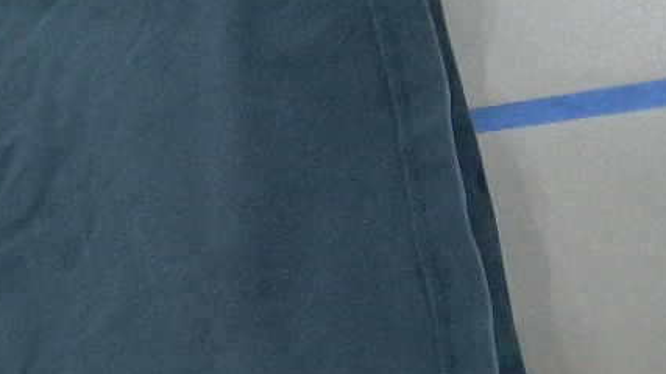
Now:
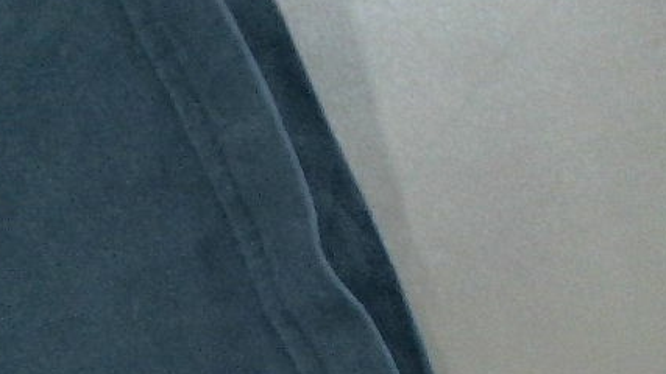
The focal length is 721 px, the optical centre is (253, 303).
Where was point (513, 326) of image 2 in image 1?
out of view
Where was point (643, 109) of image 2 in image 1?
out of view
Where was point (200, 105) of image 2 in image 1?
out of view
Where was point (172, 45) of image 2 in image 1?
out of view
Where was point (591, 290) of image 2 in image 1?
out of view
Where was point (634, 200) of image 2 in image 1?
out of view
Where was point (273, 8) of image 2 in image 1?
out of view
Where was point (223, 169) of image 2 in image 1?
out of view
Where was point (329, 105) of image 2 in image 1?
out of view
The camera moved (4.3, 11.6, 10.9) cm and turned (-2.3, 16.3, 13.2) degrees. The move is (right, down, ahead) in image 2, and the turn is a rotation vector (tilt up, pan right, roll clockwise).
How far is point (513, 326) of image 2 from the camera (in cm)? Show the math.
In image 1: out of view, so can't triangulate
Depth by eye ≈ 16.3 cm
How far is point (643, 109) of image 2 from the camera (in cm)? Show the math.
In image 1: out of view, so can't triangulate
Depth by eye ≈ 15.8 cm
